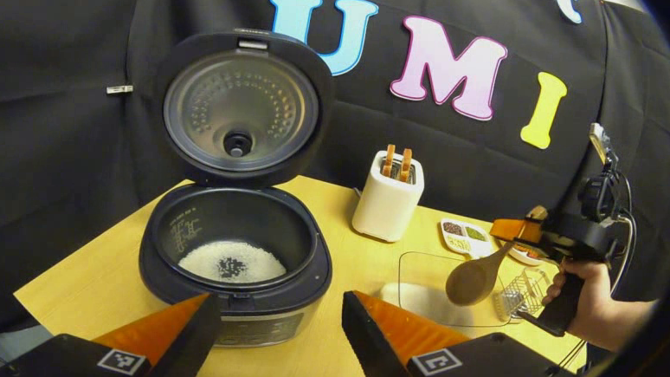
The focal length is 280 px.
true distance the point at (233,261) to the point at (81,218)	75 cm
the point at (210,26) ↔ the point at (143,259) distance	87 cm
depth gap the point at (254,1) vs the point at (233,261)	28 cm
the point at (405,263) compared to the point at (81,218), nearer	the point at (405,263)
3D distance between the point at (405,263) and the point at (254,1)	96 cm
